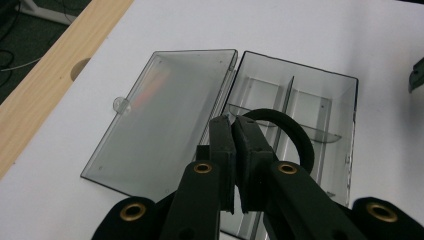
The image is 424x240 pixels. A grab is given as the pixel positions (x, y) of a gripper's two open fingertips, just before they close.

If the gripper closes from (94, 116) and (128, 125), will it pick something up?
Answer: No

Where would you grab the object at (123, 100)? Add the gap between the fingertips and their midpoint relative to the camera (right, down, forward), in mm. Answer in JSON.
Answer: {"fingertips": [[108, 101], [131, 110]], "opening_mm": 34, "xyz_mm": [-113, -18, 266]}

